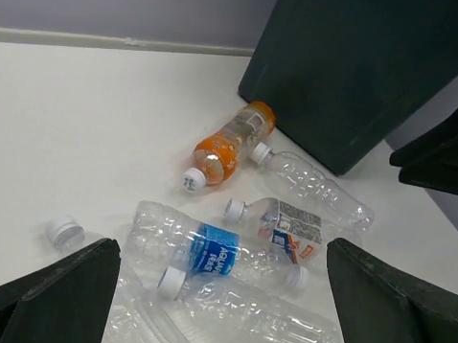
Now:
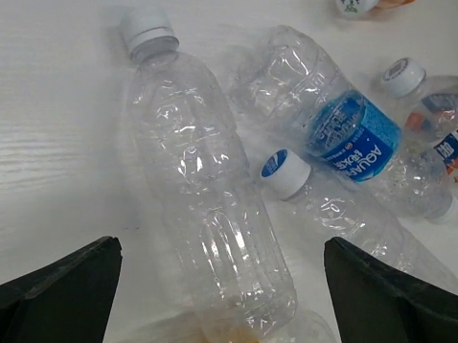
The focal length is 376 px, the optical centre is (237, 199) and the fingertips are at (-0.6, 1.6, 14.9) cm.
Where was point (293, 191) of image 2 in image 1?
[178, 290]
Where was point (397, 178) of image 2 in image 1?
[262, 269]
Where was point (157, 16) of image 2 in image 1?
[67, 218]
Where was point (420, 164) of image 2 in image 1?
[275, 257]
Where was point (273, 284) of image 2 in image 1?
out of view
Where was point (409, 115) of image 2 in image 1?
[258, 231]
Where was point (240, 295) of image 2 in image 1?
out of view
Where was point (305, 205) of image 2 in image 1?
[192, 299]
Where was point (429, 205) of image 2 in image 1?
[287, 277]
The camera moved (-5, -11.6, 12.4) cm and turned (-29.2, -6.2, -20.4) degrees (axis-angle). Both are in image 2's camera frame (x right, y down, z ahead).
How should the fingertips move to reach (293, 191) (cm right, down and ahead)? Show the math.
Match in image 1: (178, 290)
Lens distortion: small
With the camera's turn undone = (178, 290) rotated by (29.2, 6.2, 20.4) degrees = (225, 79)
Shift in y = 79 - 191 = -112 px
Pixels from centre = 79 - 199 = -120 px
Depth = (focal length * move down - pixels from centre * move ahead) / shift = (376 * (-11.6) - (-120) * 12.4) / (-112) = (-4361.6 - (-1488)) / (-112) = -2873.6 / (-112) = 25.7 cm
Right of the camera = (x - centre x) * depth / focal length = (293 - 237) * 25.7 / 376 = 3.8 cm
Down from the camera = (y - centre y) * depth / focal length = (191 - 199) * 25.7 / 376 = -0.5 cm
From the fingertips = (right, down, depth) - fingertips = (3.8, -0.5, 25.7) - (-0.6, 1.6, 14.9) = (4.4, -2.1, 10.8) cm
Between the fingers? no
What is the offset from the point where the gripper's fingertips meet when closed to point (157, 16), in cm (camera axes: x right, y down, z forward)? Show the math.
Match in image 1: (67, 218)
Lens distortion: small
With the camera's turn undone = (67, 218) rotated by (29.2, 6.2, 20.4) degrees = (133, -43)
Shift in y = -43 - 16 = -59 px
Pixels from centre = -43 - 199 = -242 px
Depth = (focal length * move down - pixels from centre * move ahead) / shift = (376 * (-11.6) - (-242) * 12.4) / (-59) = (-4361.6 - (-3000.8)) / (-59) = -1360.8 / (-59) = 23.1 cm
Right of the camera ~ -5.0 cm
Down from the camera ~ -11.4 cm
From the fingertips = (right, down, depth) - fingertips = (-5.0, -11.4, 23.1) - (-0.6, 1.6, 14.9) = (-4.4, -13.0, 8.2) cm
Between the fingers? no
